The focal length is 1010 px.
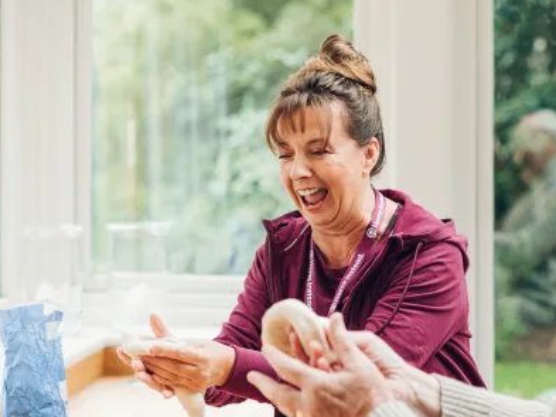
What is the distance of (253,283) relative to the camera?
78.3 inches

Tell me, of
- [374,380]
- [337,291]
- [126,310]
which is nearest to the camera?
[374,380]

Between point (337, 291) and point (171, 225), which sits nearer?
point (337, 291)

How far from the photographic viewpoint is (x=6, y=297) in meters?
2.71

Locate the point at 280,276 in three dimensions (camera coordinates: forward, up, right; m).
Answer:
(1.95, -0.13, 0.01)

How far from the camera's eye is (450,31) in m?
2.54

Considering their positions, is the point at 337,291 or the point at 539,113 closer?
the point at 337,291

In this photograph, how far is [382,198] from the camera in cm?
194

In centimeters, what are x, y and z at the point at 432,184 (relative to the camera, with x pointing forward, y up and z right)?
(254, 6, 39)

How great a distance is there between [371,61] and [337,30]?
20 cm

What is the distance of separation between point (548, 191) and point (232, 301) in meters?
0.92

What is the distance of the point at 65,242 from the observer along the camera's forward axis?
270 cm

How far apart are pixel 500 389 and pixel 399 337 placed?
43.1 inches

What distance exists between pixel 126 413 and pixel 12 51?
110cm

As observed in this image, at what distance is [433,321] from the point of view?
5.72ft

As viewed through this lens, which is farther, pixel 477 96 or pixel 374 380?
pixel 477 96

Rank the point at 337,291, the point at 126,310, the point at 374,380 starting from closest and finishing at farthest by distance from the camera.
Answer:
1. the point at 374,380
2. the point at 337,291
3. the point at 126,310

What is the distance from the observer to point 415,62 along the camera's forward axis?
8.34 feet

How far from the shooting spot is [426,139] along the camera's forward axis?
8.35ft

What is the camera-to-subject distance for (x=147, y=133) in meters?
2.89

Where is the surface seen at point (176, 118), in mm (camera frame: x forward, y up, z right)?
(2875, 257, -289)

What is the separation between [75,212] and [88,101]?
0.32 m

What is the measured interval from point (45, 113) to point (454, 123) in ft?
3.77
